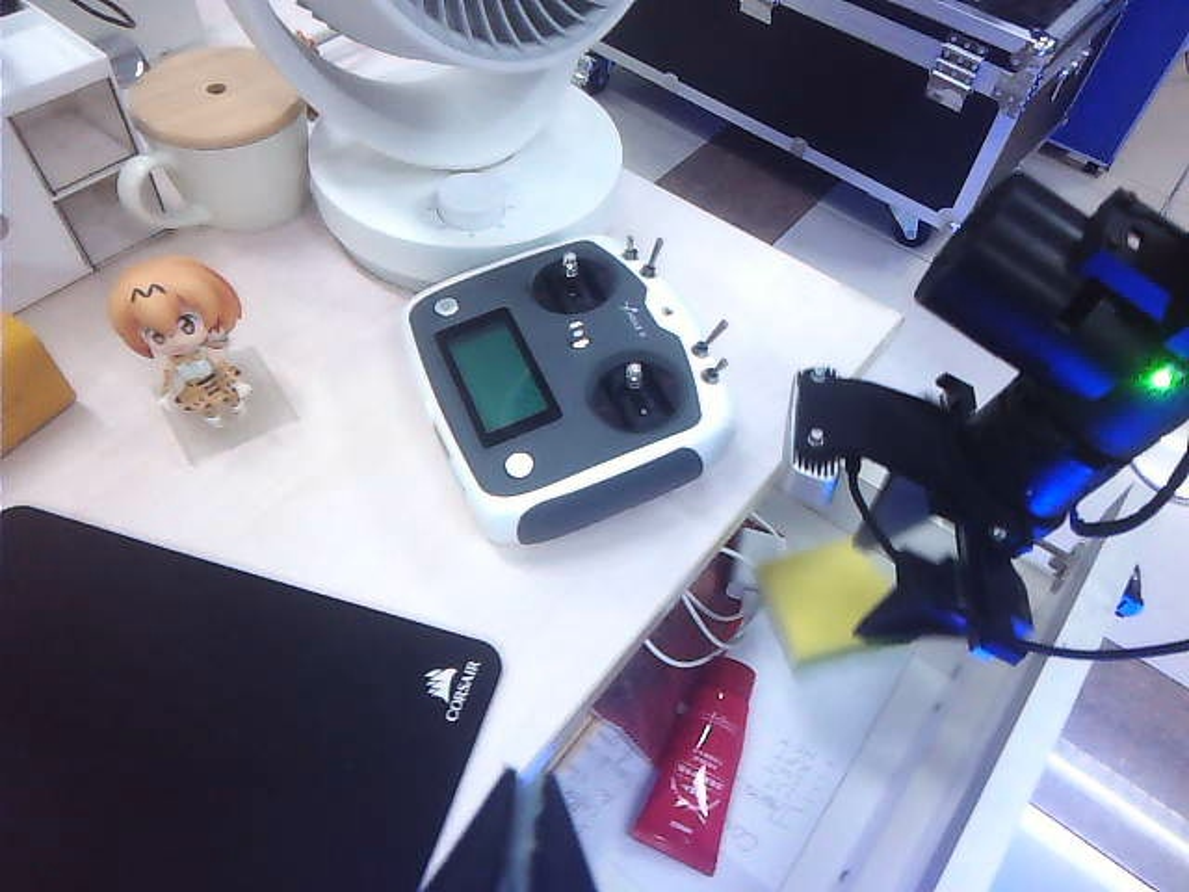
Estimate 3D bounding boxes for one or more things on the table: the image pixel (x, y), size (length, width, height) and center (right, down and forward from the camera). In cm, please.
1. anime figurine: [179, 313]; [4.9, 4.0, 9.9]; [-20.7, -4.7, 44.3] cm

